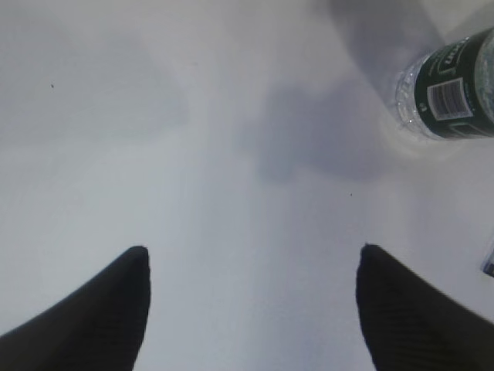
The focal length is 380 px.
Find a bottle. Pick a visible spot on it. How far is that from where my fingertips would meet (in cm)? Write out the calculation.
Where the fingertips would meet: pixel (254, 273), depth ≈ 12.0 cm
Bottle: pixel (444, 93), depth ≈ 20.9 cm
Ahead = object depth - fingertip depth = 20.9 - 12.0 = 8.9 cm
Right of the fingertips ≈ 10.6 cm
Down from the fingertips ≈ -7.5 cm
Total distance = √(ahead² + right² + down²) = √(8.9² + 10.6² + (-7.5)²) = 15.7 cm
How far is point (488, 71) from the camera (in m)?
0.178
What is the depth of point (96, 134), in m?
0.241
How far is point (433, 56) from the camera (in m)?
0.233
